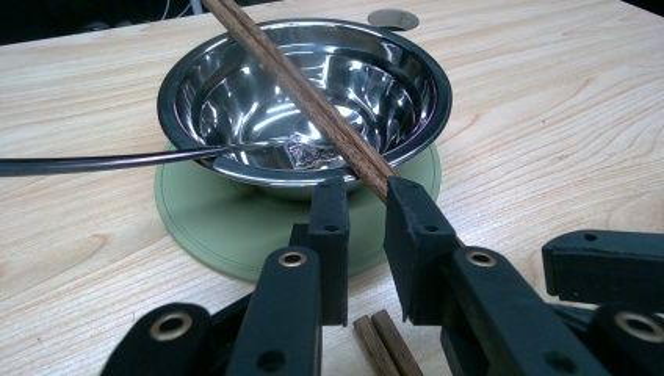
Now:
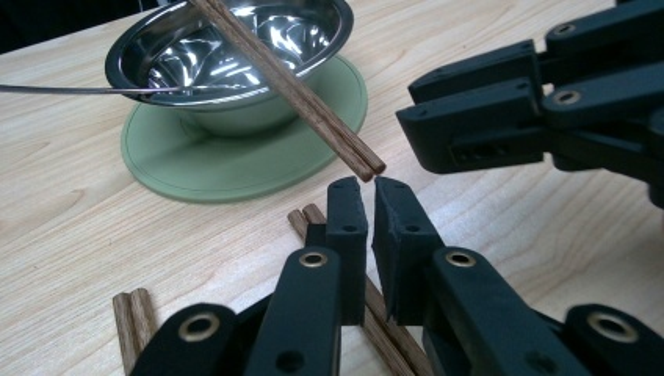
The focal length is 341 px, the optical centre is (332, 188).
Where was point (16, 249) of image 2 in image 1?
[18, 308]
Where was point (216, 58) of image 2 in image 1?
[275, 96]
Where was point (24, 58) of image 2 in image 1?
[53, 51]
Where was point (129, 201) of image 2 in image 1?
[159, 262]
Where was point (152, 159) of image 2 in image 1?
[191, 211]
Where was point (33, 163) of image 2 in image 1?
[50, 189]
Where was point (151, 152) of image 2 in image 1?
[189, 201]
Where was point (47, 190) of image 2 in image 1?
[63, 229]
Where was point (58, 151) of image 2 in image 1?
[81, 177]
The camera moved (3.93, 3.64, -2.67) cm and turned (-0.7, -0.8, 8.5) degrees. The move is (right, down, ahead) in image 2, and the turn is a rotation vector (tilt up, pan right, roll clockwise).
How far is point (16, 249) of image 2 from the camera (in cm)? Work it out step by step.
Match in image 1: (18, 308)
Lens distortion: small
Without the rotation = (18, 308) rotated by (0.7, 0.8, -8.5) degrees = (49, 346)
Disparity in y = 346 − 249 = 97 px
Pixels from centre = 346 − 188 = 158 px
Depth = (focal length × move down − pixels from centre × move ahead) ÷ disparity = (341 × 3.64 − 158 × (-2.67)) ÷ 97 = (1241.24 − (-421.86)) ÷ 97 = 1663.1 ÷ 97 = 17.1 cm
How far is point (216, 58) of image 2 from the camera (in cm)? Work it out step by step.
Match in image 1: (275, 96)
Lens distortion: small
Without the rotation = (275, 96) rotated by (0.7, 0.8, -8.5) degrees = (266, 101)
Disparity in x = 266 − 216 = 50 px
Pixels from centre = 266 − 332 = -66 px
Depth = (focal length × move right − pixels from centre × move ahead) ÷ disparity = (341 × 3.93 − (-66) × (-2.67)) ÷ 50 = (1340.13 − 176.22) ÷ 50 = 1163.91 ÷ 50 = 23.3 cm
